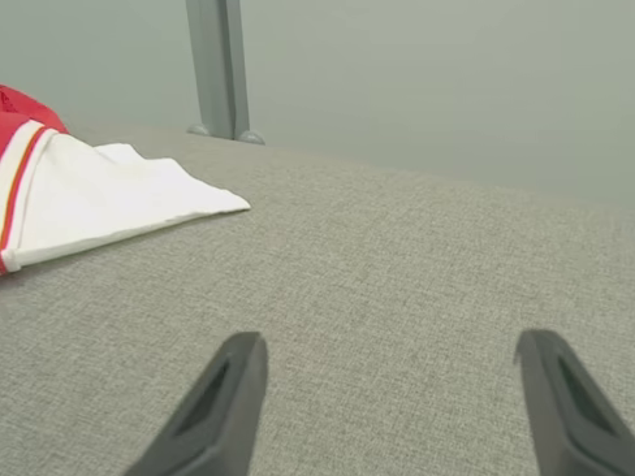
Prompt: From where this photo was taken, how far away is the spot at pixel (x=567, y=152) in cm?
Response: 62.6

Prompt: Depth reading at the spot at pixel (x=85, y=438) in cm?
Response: 20.6

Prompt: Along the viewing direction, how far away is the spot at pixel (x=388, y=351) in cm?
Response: 23.7

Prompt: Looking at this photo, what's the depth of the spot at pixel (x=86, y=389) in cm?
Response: 22.4

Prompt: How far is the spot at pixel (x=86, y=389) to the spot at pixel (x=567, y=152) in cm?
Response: 53.5

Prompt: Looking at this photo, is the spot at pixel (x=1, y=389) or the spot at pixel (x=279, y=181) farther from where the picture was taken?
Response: spot at pixel (x=279, y=181)

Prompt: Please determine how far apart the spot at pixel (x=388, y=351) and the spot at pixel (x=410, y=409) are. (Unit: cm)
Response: 3.0

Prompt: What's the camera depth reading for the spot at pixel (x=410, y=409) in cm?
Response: 21.2

